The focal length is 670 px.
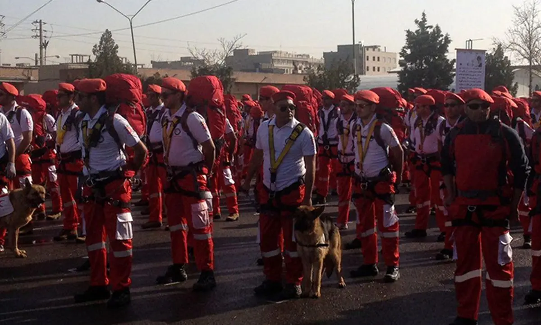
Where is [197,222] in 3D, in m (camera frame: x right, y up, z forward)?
(-0.85, -0.71, 7.86)

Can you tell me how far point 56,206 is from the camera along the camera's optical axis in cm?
1327

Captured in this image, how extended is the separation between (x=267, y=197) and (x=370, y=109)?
183 cm

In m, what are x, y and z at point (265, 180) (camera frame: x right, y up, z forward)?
(-0.06, -0.21, 7.77)

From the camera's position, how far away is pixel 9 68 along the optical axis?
52.4 m

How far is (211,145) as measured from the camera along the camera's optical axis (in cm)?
780

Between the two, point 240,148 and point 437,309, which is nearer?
point 437,309

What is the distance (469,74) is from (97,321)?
774 inches

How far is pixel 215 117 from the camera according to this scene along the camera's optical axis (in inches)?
342

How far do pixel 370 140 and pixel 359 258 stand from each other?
221cm

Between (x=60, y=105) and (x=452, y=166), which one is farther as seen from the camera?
(x=60, y=105)

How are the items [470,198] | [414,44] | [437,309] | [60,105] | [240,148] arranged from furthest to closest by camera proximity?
[414,44] > [240,148] > [60,105] > [437,309] > [470,198]

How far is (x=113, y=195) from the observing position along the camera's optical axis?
285 inches

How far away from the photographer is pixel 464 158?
6.31 meters

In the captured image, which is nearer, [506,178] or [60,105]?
[506,178]

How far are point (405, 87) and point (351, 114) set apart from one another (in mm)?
40896

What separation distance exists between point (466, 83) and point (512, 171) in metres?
18.4

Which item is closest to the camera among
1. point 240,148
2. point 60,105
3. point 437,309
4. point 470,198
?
point 470,198

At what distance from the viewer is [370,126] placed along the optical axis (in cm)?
845

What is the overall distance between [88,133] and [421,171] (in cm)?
572

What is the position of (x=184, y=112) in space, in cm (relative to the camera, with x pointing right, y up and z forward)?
(-103, 60, 802)

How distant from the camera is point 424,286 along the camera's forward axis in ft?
27.3

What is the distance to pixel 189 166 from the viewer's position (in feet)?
26.0
